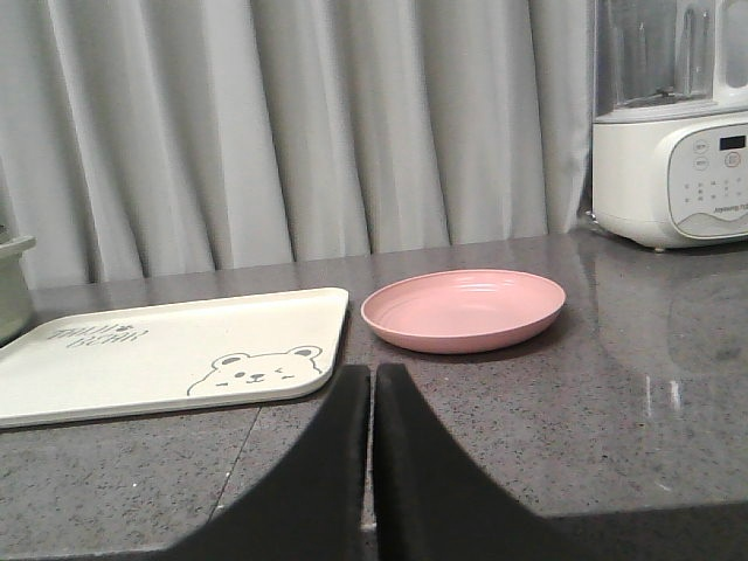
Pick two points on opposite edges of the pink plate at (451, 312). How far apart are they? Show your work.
Physical size ≈ 19.0 cm
Edges: (361, 312), (559, 312)
Apparent size = 559 - 361 = 198 px
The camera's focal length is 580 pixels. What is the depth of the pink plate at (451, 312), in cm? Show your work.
Depth = focal length · physical size / apparent size = 580 · 19.0 / 198 = 55.7 cm
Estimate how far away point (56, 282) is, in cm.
97.7
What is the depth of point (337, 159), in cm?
90.1
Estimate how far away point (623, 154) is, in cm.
74.5
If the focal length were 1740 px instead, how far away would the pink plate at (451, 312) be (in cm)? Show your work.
Depth = focal length · physical size / apparent size = 1740 · 19.0 / 198 = 167.0 cm
